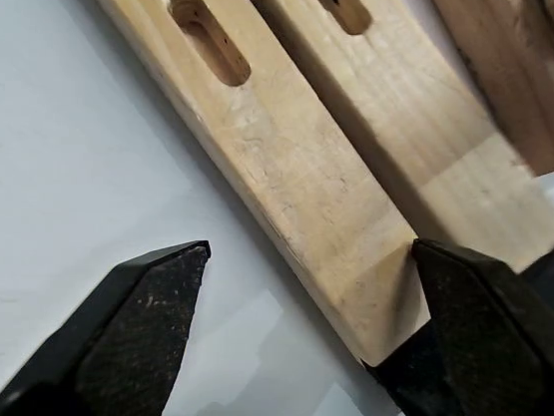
The surface at (222, 111) lies at roughly 9.6 cm from the camera.
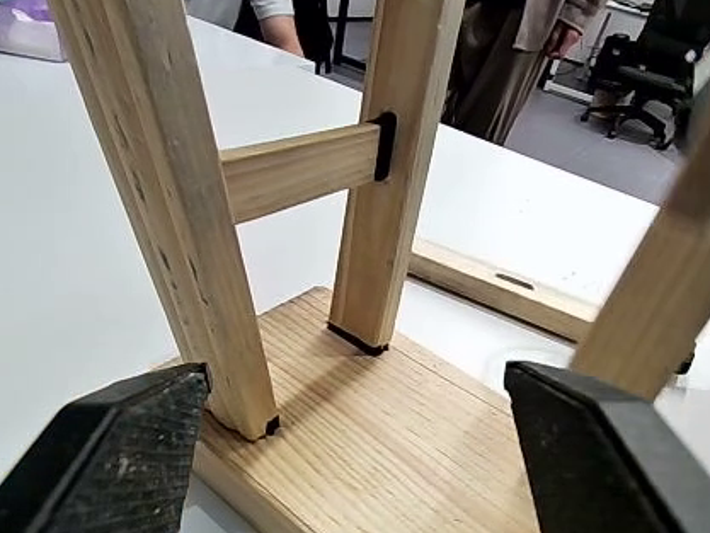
The surface at (273, 458) lies at roughly 21.3 cm from the camera.
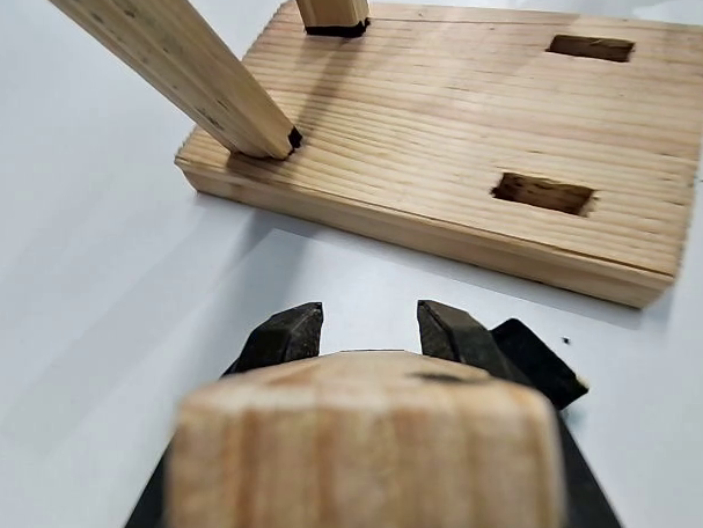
The surface at (312, 181) lies at roughly 17.1 cm from the camera.
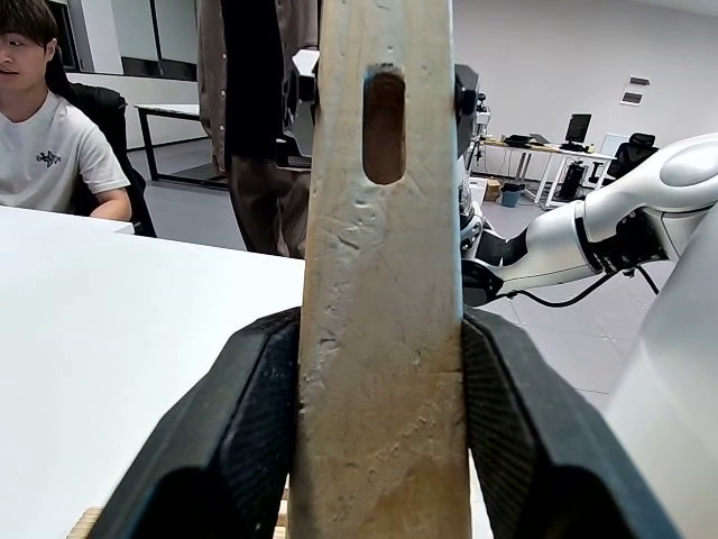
The surface at (392, 160) lies at roughly 9.9 cm from the camera.
